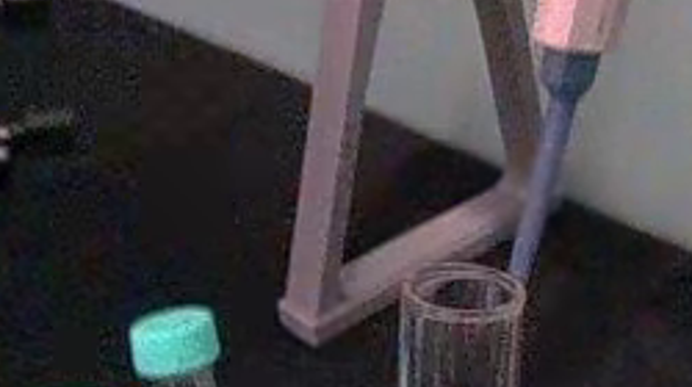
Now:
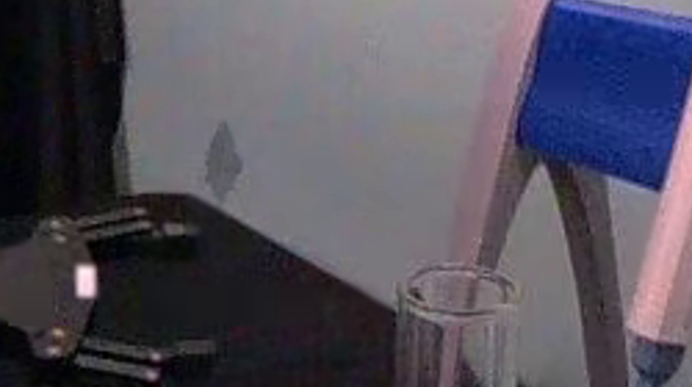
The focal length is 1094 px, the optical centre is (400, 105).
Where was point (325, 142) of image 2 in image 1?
out of view
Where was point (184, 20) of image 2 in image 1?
out of view
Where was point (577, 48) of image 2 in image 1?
out of view
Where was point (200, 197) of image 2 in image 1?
out of view
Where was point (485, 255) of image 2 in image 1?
out of view
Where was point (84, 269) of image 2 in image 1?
out of view
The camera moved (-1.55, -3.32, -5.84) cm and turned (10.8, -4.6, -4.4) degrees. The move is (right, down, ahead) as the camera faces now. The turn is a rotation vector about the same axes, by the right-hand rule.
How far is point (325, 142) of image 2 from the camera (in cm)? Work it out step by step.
Match in image 1: out of view, so can't triangulate
Depth by eye ≈ 84.5 cm
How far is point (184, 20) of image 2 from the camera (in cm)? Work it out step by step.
Match in image 1: out of view, so can't triangulate
Depth by eye ≈ 99.9 cm
